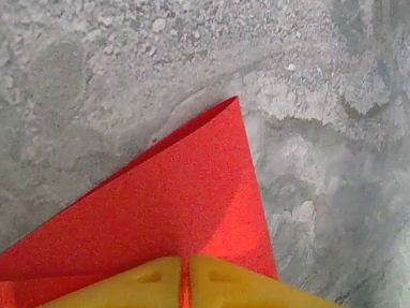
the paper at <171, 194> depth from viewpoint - 0.087 meters.
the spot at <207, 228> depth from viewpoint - 0.097 meters.
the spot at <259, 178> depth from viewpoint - 0.116 meters.
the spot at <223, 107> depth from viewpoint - 0.097 meters.
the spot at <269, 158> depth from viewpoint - 0.117 meters.
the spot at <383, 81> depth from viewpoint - 0.163 meters.
